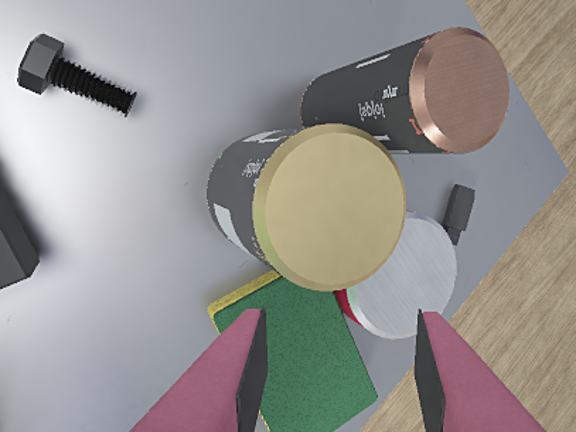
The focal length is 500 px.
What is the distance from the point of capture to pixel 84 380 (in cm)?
29.8

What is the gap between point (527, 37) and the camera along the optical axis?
1.318 metres

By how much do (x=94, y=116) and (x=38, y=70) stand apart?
0.127ft

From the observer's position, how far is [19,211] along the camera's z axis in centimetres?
27.8

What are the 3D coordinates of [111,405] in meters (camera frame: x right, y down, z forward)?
(-0.101, 0.109, 0.304)

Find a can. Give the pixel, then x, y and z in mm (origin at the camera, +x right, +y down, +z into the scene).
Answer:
[310,203], at (10, -5, 212)

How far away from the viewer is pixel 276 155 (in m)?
0.208

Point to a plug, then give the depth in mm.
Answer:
(457,211), 362 mm

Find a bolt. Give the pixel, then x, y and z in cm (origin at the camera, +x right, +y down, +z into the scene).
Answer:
[67,75], at (-10.9, -7.0, 26.2)

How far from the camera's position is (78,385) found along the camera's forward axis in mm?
297

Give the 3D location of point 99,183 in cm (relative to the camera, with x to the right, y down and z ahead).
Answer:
(-10.2, -1.8, 28.9)

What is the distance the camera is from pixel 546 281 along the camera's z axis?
143.9cm

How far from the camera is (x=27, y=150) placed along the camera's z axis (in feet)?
0.905

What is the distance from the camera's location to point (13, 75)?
270 millimetres

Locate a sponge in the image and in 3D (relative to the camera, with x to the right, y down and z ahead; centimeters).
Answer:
(302, 360), at (0.9, 9.0, 31.4)
